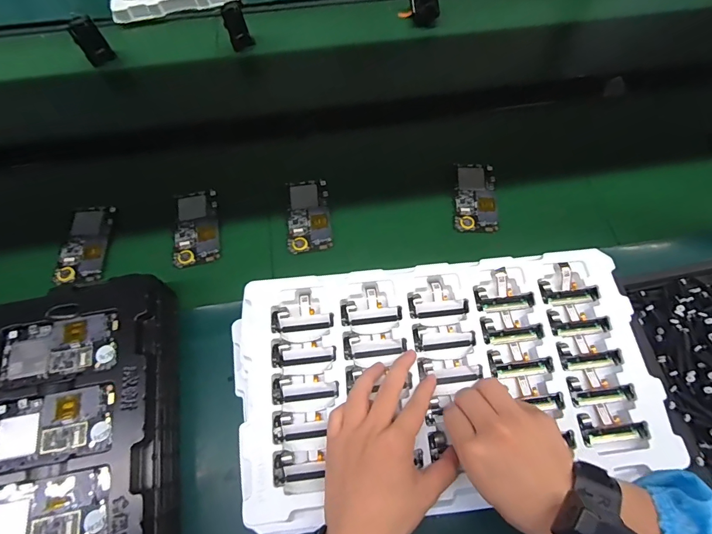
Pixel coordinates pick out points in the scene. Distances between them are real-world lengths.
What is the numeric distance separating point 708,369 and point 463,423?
0.986 ft

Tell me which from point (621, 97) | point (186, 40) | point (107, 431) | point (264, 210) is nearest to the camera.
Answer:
point (107, 431)

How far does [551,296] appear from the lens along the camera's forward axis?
17.41 inches

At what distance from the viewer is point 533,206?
58.8cm

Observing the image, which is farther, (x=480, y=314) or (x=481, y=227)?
(x=481, y=227)

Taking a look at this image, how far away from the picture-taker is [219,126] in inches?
28.00

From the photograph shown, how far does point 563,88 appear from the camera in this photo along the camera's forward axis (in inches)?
27.74

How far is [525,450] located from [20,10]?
1.507m

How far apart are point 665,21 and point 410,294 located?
84.4 centimetres

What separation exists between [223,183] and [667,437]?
2.137 feet

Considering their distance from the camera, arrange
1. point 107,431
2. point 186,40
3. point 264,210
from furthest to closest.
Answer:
point 186,40
point 264,210
point 107,431

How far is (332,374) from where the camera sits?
0.412 meters

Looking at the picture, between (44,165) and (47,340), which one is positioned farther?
(44,165)

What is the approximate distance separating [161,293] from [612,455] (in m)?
0.530

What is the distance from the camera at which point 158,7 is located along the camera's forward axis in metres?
0.799

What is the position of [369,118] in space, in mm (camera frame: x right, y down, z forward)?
(26, -272, 728)

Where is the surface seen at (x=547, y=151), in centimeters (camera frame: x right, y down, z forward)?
(31.3, -18.8, 62.8)

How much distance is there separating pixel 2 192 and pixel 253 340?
0.526 m

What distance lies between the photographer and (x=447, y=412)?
1.172ft

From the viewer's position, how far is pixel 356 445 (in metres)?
0.349

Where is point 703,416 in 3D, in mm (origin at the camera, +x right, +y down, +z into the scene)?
(379, 163, 401)

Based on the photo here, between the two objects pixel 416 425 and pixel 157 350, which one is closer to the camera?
pixel 416 425

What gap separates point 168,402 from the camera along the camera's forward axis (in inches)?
18.19
